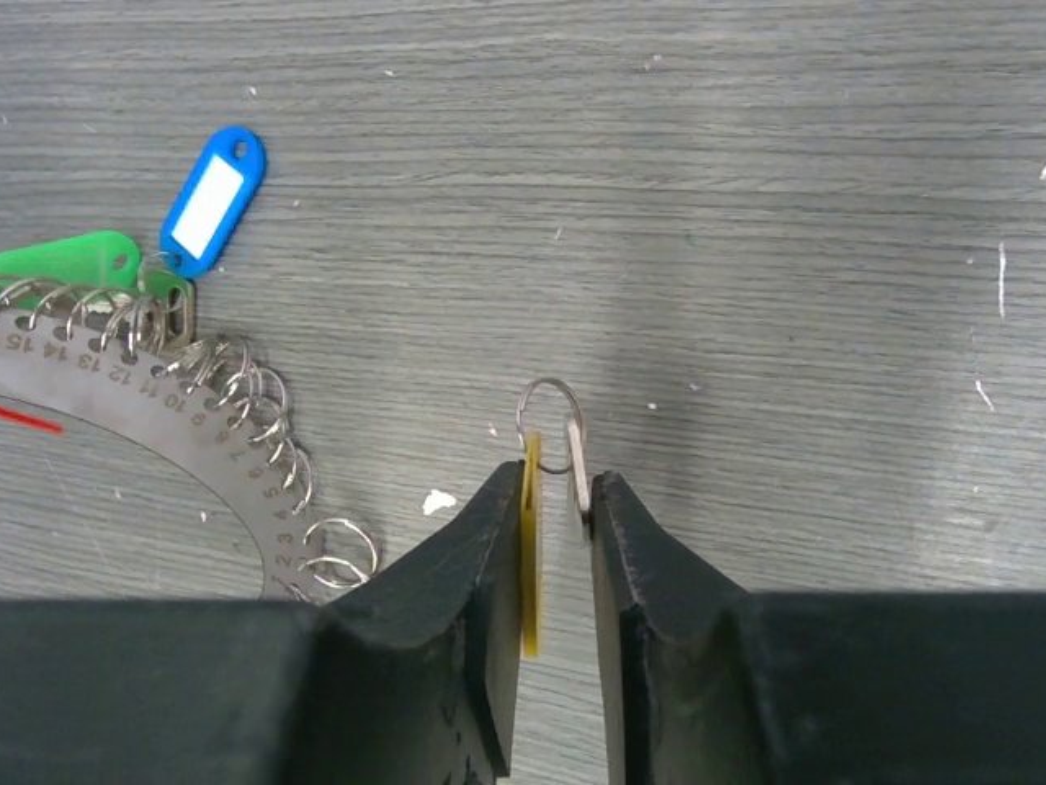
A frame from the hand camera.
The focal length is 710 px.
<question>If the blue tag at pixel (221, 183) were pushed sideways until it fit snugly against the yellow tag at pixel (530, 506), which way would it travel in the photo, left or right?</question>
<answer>Right</answer>
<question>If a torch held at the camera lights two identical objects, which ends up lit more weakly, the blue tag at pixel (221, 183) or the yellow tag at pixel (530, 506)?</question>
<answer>The blue tag</answer>
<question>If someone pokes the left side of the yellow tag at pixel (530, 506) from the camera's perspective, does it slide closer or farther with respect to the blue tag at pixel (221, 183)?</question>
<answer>Farther</answer>
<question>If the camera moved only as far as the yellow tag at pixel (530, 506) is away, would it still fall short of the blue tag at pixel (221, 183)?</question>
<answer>Yes</answer>
